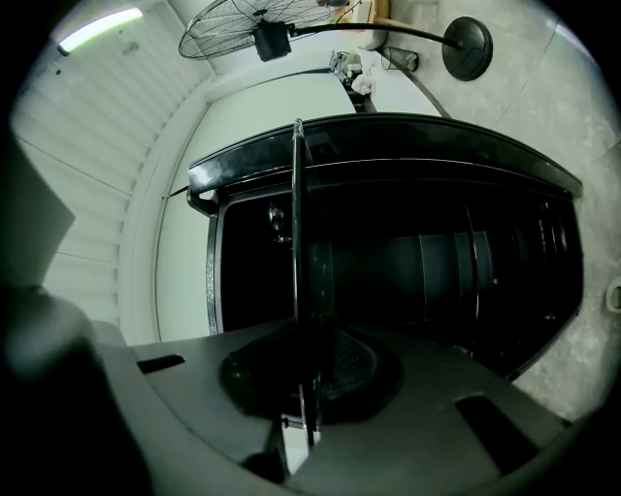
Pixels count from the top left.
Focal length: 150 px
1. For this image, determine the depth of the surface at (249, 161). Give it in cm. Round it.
Approximately 15 centimeters.
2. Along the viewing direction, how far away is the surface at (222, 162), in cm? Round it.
Approximately 15 centimeters.
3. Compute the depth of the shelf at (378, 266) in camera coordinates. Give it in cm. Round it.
Approximately 43 centimeters.
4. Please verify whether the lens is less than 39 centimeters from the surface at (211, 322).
Yep.
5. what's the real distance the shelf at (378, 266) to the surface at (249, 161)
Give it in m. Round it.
Approximately 0.43 meters.
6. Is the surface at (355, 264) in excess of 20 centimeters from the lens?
Yep.
